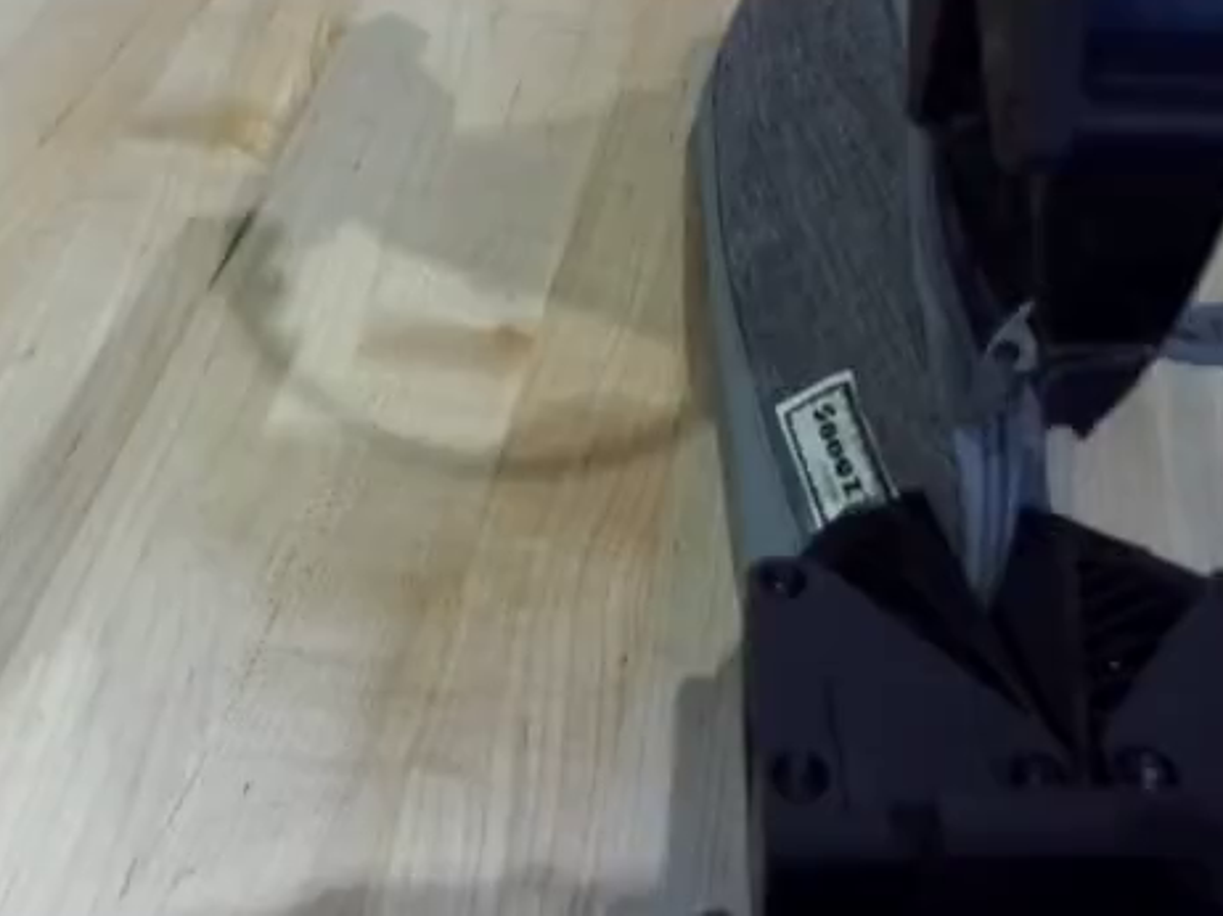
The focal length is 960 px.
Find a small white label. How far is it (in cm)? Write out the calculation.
Location: (829, 440)
Opposite edges: (796, 461), (873, 434)
Size in the image = sqrt((873 - 796)^2 + (461 - 434)^2) = 82 px
Physical size: about 1.9 cm
Depth = focal length * physical size / size in the image = 960 * 1.9 / 82 = 22.2 cm
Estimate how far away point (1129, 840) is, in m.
0.102
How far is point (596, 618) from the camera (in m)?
0.238
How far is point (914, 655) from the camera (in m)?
0.143
